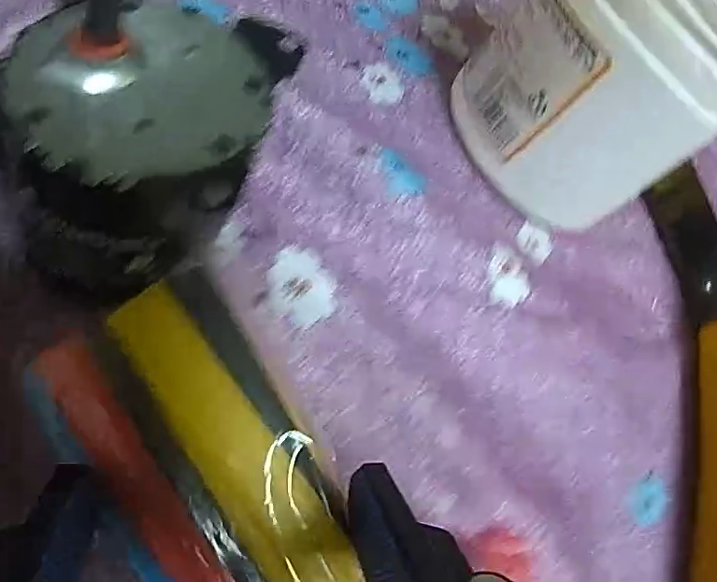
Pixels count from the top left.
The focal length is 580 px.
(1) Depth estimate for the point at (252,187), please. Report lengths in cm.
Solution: approx. 16.1cm
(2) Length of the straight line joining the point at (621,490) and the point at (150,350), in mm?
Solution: approx. 174mm
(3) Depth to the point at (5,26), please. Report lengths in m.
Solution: approx. 0.149m
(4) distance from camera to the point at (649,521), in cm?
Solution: approx. 19.3cm
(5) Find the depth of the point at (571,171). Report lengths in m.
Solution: approx. 0.195m
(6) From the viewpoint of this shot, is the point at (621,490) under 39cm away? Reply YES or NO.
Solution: YES
